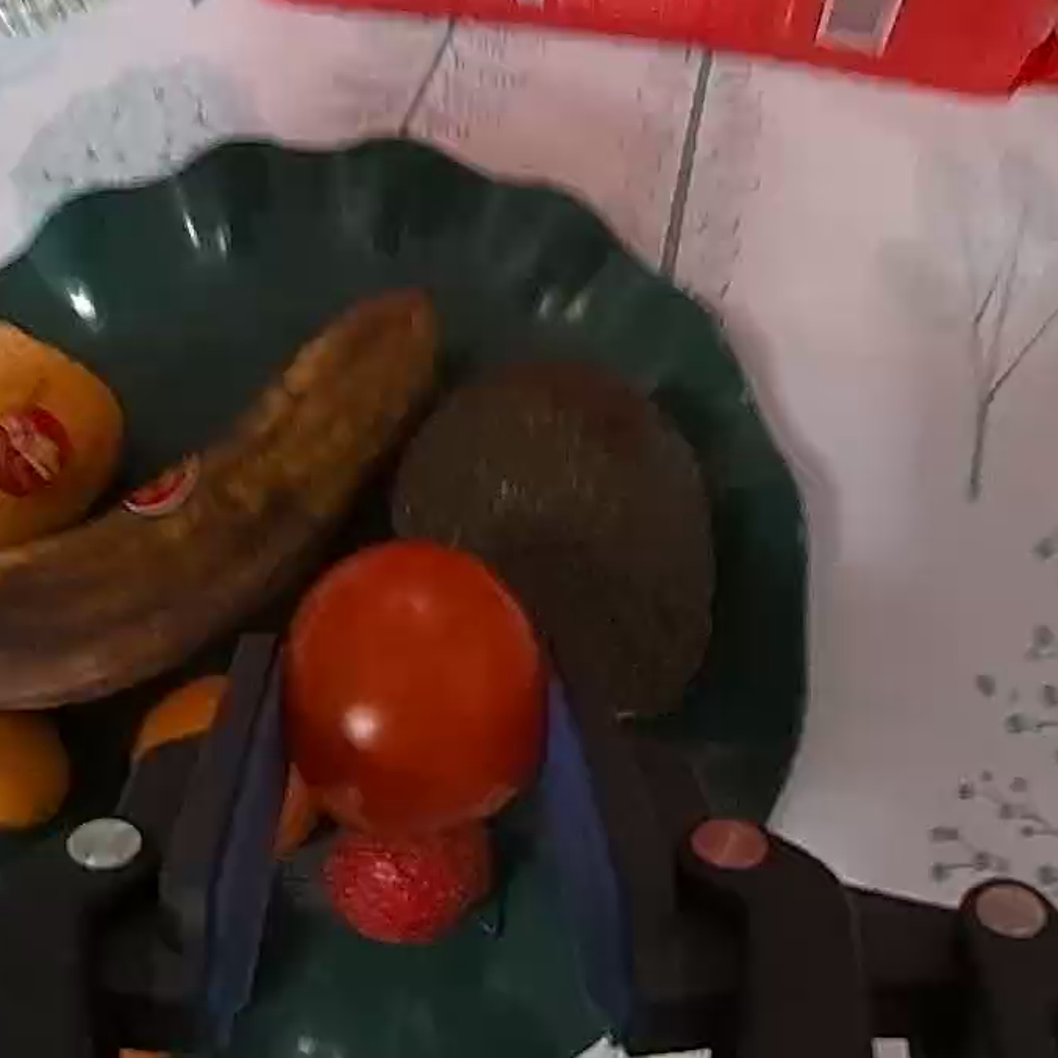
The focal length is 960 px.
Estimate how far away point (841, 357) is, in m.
0.230
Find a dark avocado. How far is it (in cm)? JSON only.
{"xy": [547, 511], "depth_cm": 16.3}
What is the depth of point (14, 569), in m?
0.178
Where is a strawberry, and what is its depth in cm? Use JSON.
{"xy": [408, 879], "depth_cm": 16.1}
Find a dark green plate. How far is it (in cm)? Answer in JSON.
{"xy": [252, 230], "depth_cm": 24.9}
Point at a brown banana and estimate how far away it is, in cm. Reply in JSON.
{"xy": [174, 558], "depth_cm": 18.2}
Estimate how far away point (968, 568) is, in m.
0.201
